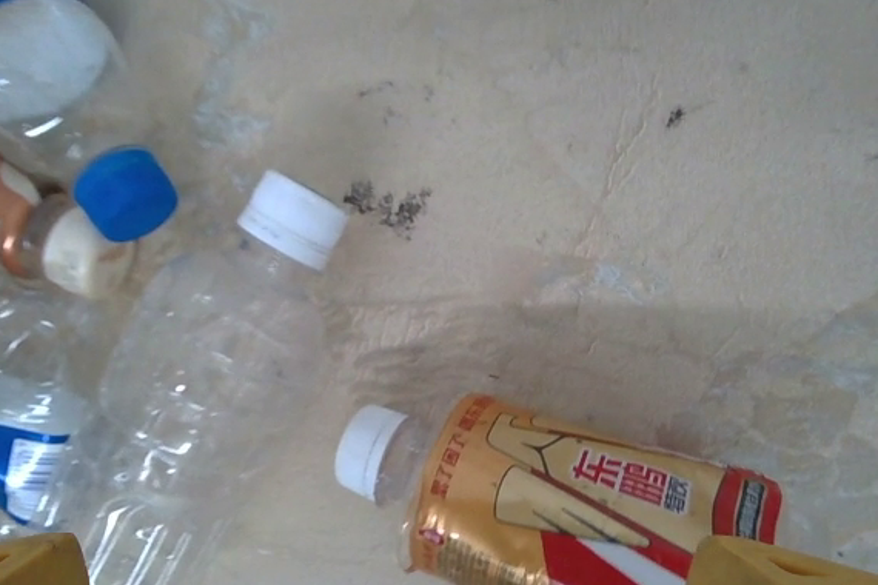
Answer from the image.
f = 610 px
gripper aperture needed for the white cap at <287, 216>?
1.1 in
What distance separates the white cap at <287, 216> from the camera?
7.1 in
